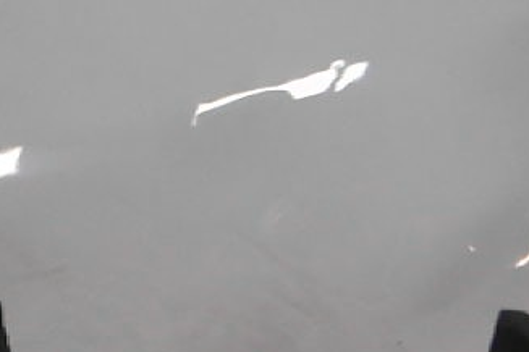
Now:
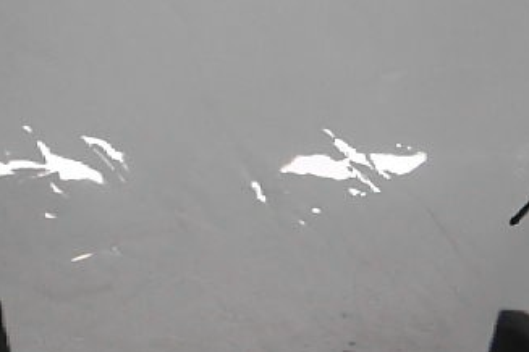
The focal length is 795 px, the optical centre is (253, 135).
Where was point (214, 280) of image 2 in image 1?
out of view
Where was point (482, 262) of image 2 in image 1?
[291, 264]
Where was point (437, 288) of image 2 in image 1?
[249, 307]
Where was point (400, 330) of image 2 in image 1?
out of view
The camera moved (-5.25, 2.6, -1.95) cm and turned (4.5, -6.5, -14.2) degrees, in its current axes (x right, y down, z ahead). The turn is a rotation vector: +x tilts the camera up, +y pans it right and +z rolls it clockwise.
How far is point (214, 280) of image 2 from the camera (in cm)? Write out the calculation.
Same point in image 1: out of view, so can't triangulate
Estimated depth ≈ 24.0 cm
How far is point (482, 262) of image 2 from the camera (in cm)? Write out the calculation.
Same point in image 1: (291, 264)
Lens distortion: small
Without the rotation = (291, 264) rotated by (-4.5, 6.5, 14.2) degrees = (341, 347)
Shift in x = 341 - 482 = -141 px
Pixels from centre = 341 - 253 = 88 px
Depth = (focal length · move right - pixels from centre · move ahead) / shift = (795 · (-5.25) - 88 · (-1.95)) / (-141) = (-4173.75 - (-171.6)) / (-141) = -4002.15 / (-141) = 28.4 cm
